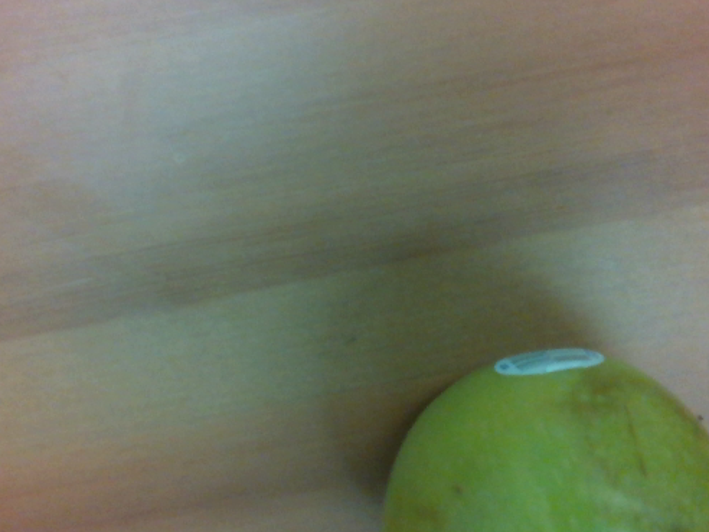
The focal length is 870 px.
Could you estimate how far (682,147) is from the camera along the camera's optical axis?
0.178 meters

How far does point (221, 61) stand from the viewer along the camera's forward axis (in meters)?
0.169

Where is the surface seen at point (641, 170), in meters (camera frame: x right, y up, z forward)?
(0.058, 0.019, 0.179)

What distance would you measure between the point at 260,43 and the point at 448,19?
0.037 meters

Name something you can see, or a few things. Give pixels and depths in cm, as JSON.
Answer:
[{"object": "apple", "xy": [572, 488], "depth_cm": 13.8}]

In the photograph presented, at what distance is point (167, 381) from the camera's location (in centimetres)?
18.4

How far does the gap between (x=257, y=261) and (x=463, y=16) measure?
0.063 metres

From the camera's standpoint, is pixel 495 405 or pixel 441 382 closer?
pixel 495 405

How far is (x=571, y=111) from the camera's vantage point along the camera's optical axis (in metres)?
0.175

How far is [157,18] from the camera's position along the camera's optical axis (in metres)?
0.167

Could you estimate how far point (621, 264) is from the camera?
0.601ft

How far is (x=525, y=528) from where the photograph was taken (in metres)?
0.138

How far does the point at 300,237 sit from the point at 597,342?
0.067 m

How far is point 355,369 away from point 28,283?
7.0cm

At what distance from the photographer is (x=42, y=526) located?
0.622 ft

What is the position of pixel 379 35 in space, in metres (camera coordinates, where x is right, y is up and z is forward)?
(0.005, 0.045, 0.170)

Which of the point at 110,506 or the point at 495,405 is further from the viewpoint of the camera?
the point at 110,506
